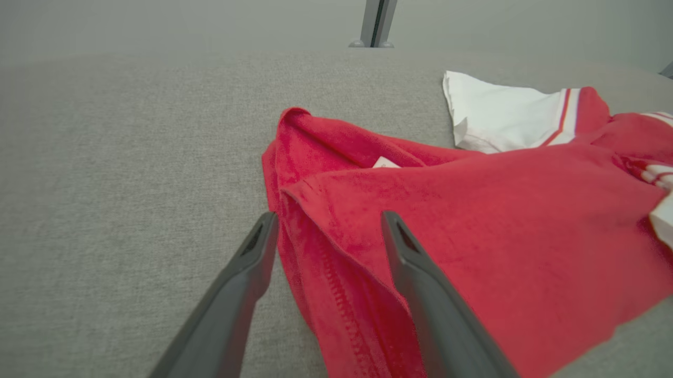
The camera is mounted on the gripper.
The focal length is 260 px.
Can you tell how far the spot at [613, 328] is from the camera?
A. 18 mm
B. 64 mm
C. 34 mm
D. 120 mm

D

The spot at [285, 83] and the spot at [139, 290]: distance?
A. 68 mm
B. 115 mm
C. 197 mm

C

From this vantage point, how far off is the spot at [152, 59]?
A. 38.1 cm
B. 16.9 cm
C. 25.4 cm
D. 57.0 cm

C

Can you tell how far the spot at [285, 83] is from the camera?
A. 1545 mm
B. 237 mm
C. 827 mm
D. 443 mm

B

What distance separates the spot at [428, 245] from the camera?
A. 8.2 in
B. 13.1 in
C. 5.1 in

C

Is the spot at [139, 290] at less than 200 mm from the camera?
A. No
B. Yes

B

